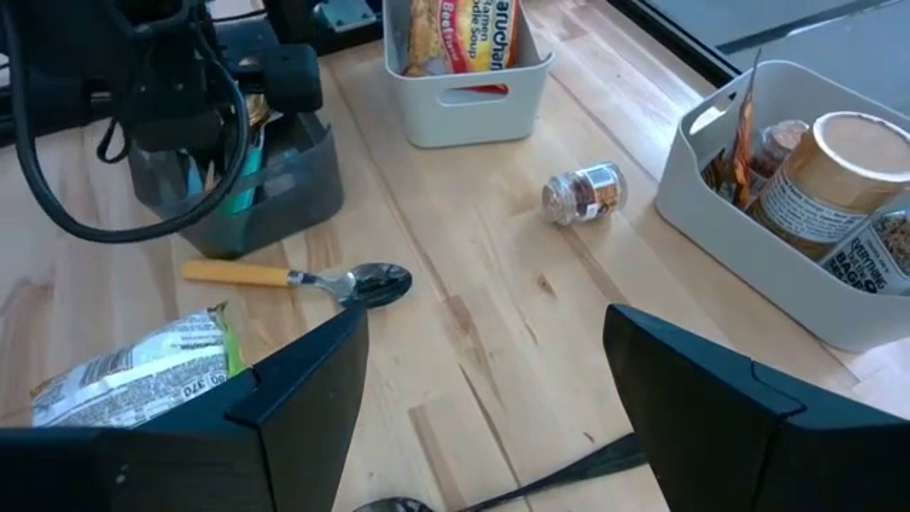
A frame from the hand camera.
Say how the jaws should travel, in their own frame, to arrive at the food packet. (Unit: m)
0.195 meters left / 0.103 meters down / 0.128 meters forward
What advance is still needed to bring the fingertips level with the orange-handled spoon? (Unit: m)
~0.225 meters
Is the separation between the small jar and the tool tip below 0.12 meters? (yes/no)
No
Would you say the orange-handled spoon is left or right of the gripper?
Left
